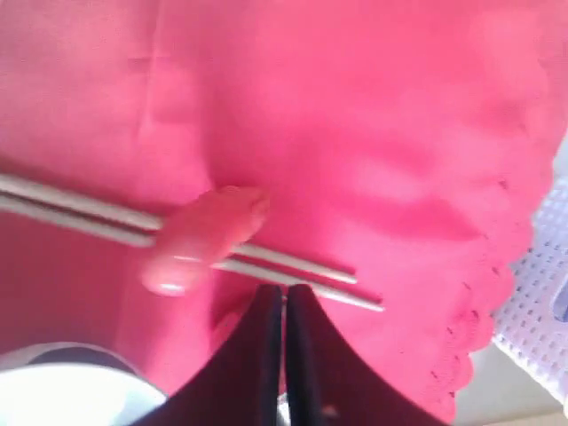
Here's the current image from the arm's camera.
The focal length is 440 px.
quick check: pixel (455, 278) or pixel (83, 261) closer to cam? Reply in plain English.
Pixel (83, 261) sits closer.

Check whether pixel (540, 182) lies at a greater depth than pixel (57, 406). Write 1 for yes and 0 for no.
1

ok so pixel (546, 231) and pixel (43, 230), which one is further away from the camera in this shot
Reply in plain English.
Pixel (546, 231).

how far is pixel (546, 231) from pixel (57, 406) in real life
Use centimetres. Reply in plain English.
Roughly 30.5cm in a straight line.

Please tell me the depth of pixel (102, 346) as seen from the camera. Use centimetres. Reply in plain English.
Somewhere near 22.7cm.

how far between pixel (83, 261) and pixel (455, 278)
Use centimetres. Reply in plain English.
Around 23.4cm.

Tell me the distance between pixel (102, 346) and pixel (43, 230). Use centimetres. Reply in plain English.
~6.9cm

